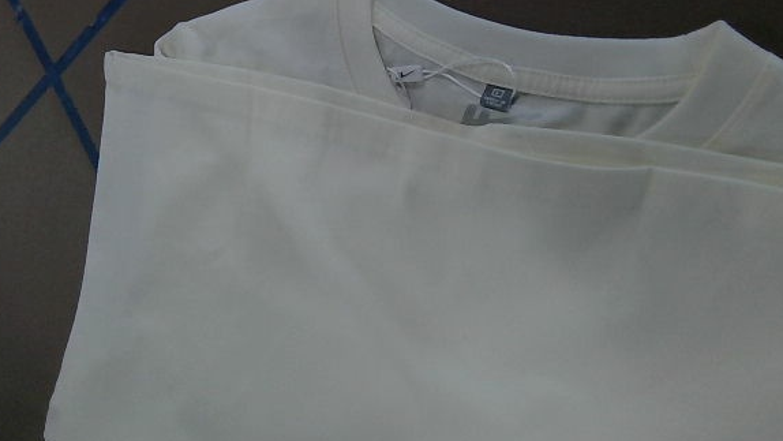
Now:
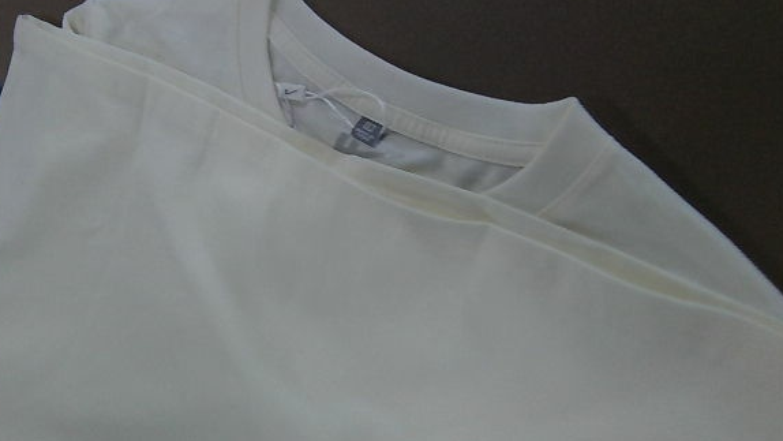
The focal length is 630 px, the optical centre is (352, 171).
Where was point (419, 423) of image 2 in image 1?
[452, 371]
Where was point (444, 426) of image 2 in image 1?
[476, 373]
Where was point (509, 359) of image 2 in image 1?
[540, 310]
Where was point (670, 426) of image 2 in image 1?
[694, 371]
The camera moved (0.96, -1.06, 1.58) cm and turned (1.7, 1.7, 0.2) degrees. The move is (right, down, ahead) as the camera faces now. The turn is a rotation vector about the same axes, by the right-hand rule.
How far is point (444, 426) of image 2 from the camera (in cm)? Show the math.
In image 1: (476, 373)
Lens distortion: small
Without the rotation = (476, 373) rotated by (-1.7, -1.7, -0.2) degrees = (459, 392)
Shift in y = 392 − 426 = -34 px
Pixels from centre = 392 − 171 = 221 px
Depth = (focal length × move down − pixels from centre × move ahead) / shift = (630 × (-1.06) − 221 × 1.58) / (-34) = (-667.8 − 349.18) / (-34) = -1016.98 / (-34) = 29.9 cm
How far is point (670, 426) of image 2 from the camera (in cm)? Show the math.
In image 1: (694, 371)
Lens distortion: small
Without the rotation = (694, 371) rotated by (-1.7, -1.7, -0.2) degrees = (674, 387)
Shift in y = 387 − 426 = -39 px
Pixels from centre = 387 − 171 = 216 px
Depth = (focal length × move down − pixels from centre × move ahead) / shift = (630 × (-1.06) − 216 × 1.58) / (-39) = (-667.8 − 341.28) / (-39) = -1009.08 / (-39) = 25.9 cm
